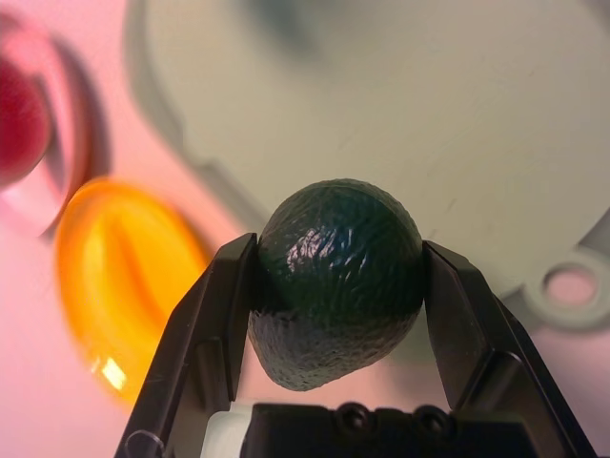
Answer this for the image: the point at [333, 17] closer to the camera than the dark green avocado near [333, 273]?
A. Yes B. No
B
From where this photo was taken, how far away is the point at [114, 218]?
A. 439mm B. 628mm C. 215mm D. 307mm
D
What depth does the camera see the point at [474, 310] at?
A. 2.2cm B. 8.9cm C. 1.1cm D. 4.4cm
B
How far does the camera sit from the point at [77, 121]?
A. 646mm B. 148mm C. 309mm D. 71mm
C
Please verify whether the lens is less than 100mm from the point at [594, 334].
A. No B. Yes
A
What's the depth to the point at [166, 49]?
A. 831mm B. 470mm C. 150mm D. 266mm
D
